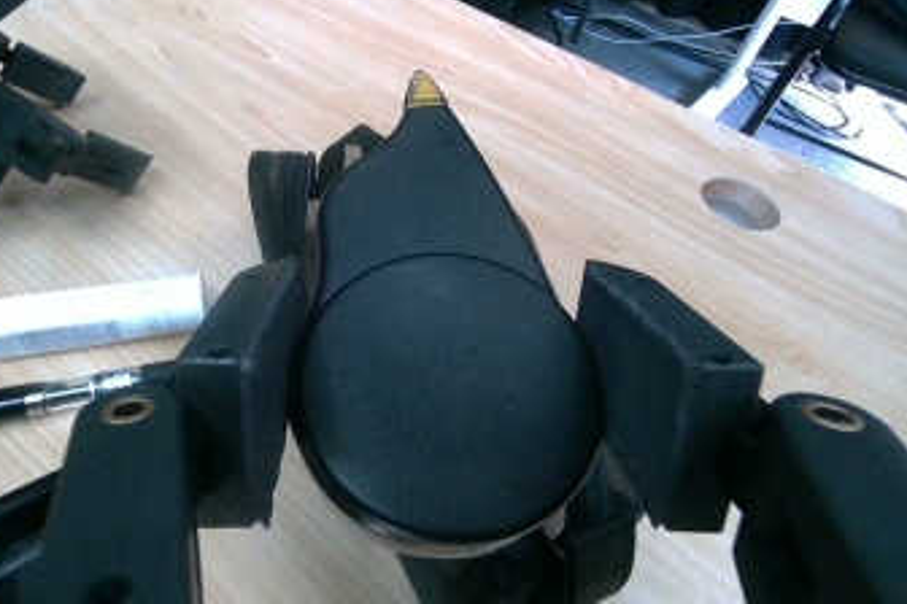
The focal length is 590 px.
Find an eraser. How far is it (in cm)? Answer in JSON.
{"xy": [36, 324], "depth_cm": 23.6}
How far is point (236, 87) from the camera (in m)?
0.40
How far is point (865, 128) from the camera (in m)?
1.67
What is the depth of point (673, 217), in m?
0.36
